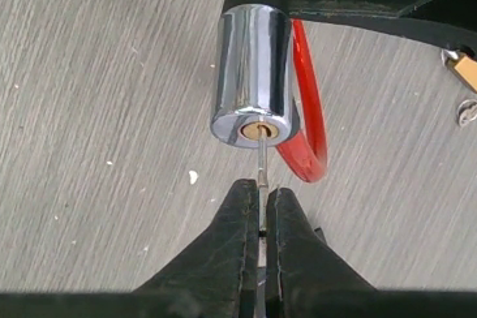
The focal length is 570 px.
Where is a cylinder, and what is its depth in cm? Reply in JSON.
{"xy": [254, 112], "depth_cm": 15.9}
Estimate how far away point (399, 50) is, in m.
0.465
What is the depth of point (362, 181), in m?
0.498
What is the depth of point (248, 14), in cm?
17.6
